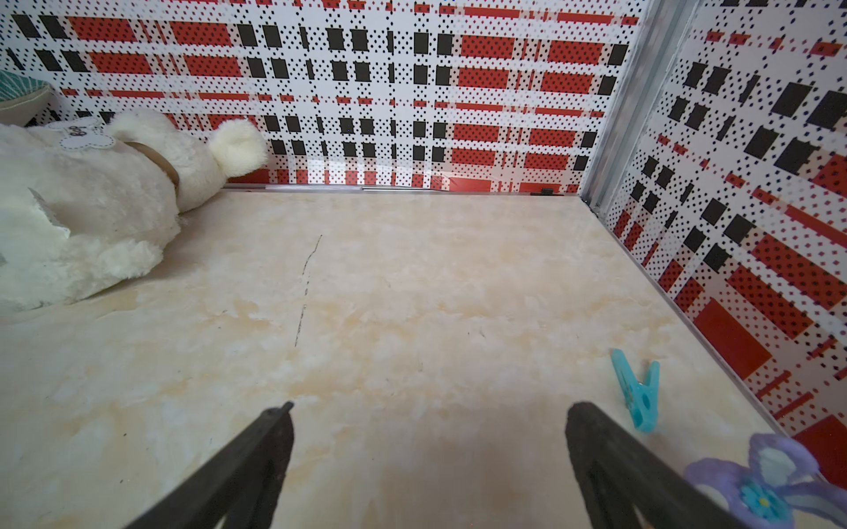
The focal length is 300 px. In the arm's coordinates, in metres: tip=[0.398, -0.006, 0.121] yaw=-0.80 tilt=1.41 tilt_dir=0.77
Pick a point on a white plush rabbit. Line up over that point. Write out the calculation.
White plush rabbit: pixel (92, 197)
Where the gripper would land: below the image
Offset right in the image ≈ -0.268 m
Offset up in the image ≈ 0.167 m
Image right, in the arm's axes = (cos(yaw), sin(yaw)) = (cos(-0.80), sin(-0.80)) = (0.697, -0.717)
Image up, in the arm's axes = (-sin(yaw), cos(yaw)) = (0.717, 0.697)
Move = offset right · image right + offset up · image up = -0.268 · (0.697, -0.717) + 0.167 · (0.717, 0.697) = (-0.067, 0.309) m
Target = tip + move = (0.398, -0.006) + (-0.067, 0.309) = (0.331, 0.303) m
Length of the move = √((-0.067)² + 0.309²) = 0.316 m
Already lined up (within 0.02 m)? 0.316 ≥ 0.02, so no
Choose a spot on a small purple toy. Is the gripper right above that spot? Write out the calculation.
Small purple toy: pixel (761, 481)
Where the gripper would land: below the image
Offset right in the image ≈ 0.151 m
Offset up in the image ≈ 0.009 m
Image right, in the arm's axes = (cos(yaw), sin(yaw)) = (cos(-0.80), sin(-0.80)) = (0.697, -0.717)
Image up, in the arm's axes = (-sin(yaw), cos(yaw)) = (0.717, 0.697)
Move = offset right · image right + offset up · image up = 0.151 · (0.697, -0.717) + 0.009 · (0.717, 0.697) = (0.112, -0.102) m
Target = tip + move = (0.398, -0.006) + (0.112, -0.102) = (0.510, -0.108) m
Length of the move = √(0.112² + (-0.102)²) = 0.151 m
Lined up (within 0.02 m)? 0.151 ≥ 0.02, so no
